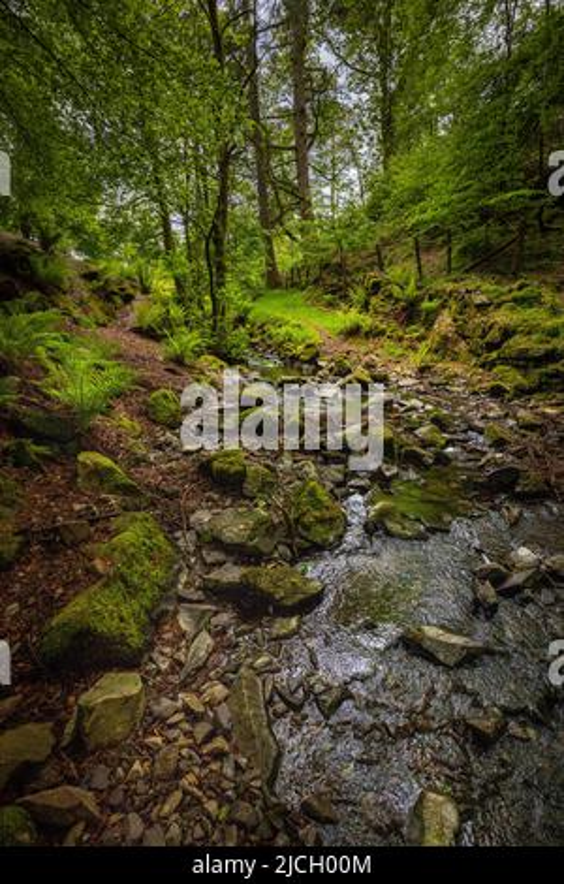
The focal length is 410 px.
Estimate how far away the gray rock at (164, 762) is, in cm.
181.2
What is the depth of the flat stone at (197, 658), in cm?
234.1
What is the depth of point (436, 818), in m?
1.675
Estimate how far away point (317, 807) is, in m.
1.712
